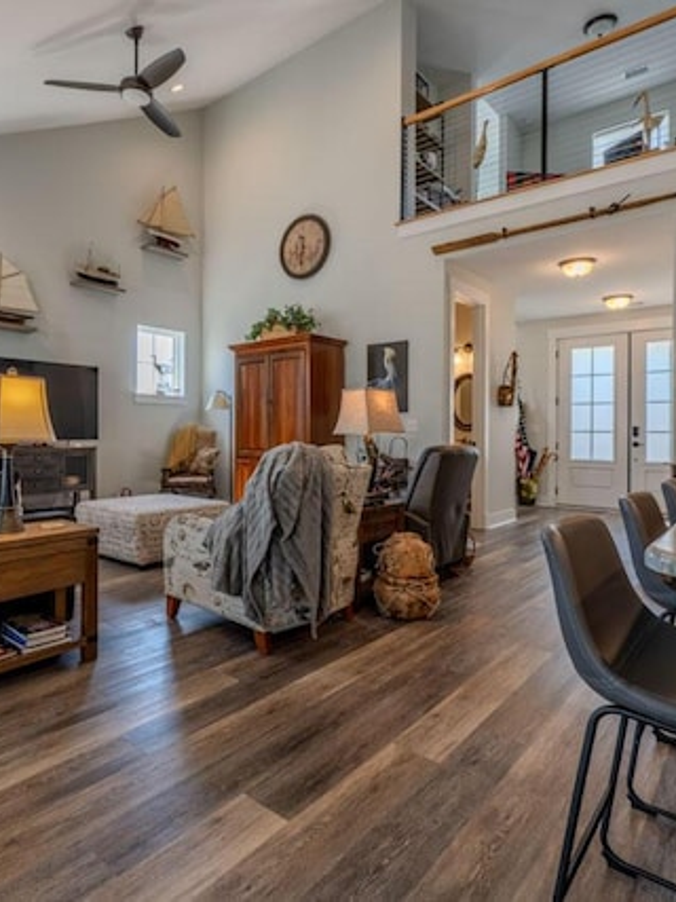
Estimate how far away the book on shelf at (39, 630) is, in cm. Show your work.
Edge pixels: (1, 637), (68, 625)
Real span ≈ 29.4 cm
Span in the image = √((68 - 1)² + (637 - 625)²) = 68 px
Focal length ≈ 580 px
Depth = focal length × real span / span in the image = 580 × 29.4 / 68 = 250.8 cm
